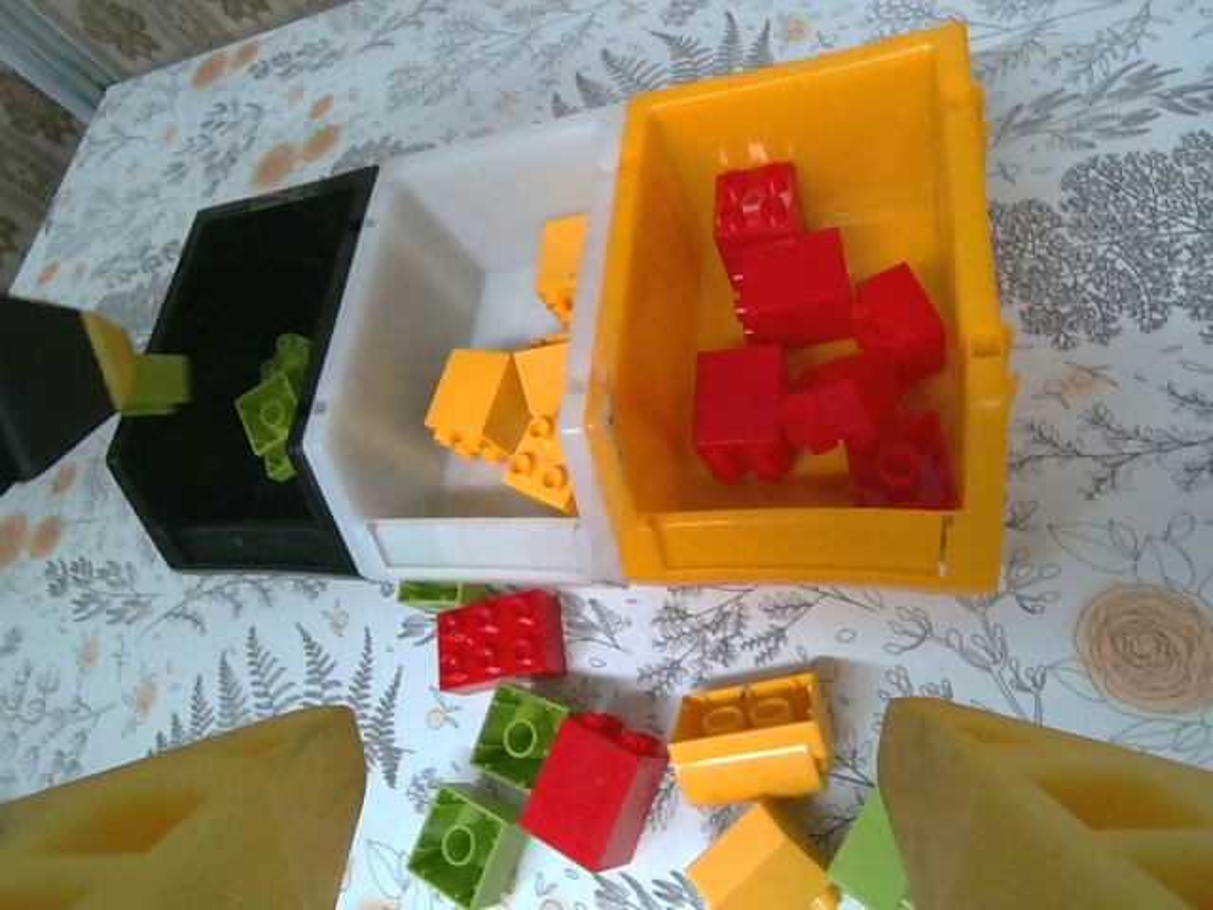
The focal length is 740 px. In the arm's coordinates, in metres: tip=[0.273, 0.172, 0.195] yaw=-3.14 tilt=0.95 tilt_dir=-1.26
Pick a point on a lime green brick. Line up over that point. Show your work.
Lime green brick: at (465, 854)
Spot straight below the gripper: (824, 775)
Offset right in the image ≈ -0.131 m
Offset up in the image ≈ -0.022 m
Image right, in the arm's axes = (cos(yaw), sin(yaw)) = (cos(-3.14), sin(-3.14)) = (-1.000, -0.002)
Image up, in the arm's axes = (-sin(yaw), cos(yaw)) = (0.002, -1.000)
Move = offset right × image right + offset up × image up = -0.131 × (-1.000, -0.002) + (-0.022) × (0.002, -1.000) = (0.131, 0.022) m
Target = tip + move = (0.273, 0.172) + (0.131, 0.022) = (0.404, 0.194) m
Distance to move = √(0.131² + 0.022²) = 0.133 m
Lined up to begin with (within 0.02 m)? 0.133 ≥ 0.02, so no
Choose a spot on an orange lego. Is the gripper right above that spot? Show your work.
Orange lego: at (751, 740)
Spot straight below the gripper: (824, 775)
Offset right in the image ≈ -0.019 m
Offset up in the image ≈ 0.010 m
Image right, in the arm's axes = (cos(yaw), sin(yaw)) = (cos(-3.14), sin(-3.14)) = (-1.000, -0.002)
Image up, in the arm's axes = (-sin(yaw), cos(yaw)) = (0.002, -1.000)
Move = offset right × image right + offset up × image up = -0.019 × (-1.000, -0.002) + 0.010 × (0.002, -1.000) = (0.019, -0.010) m
Target = tip + move = (0.273, 0.172) + (0.019, -0.010) = (0.292, 0.162) m
Distance to move = √(0.019² + (-0.010)²) = 0.021 m
Lined up (within 0.02 m)? 0.021 ≥ 0.02, so no
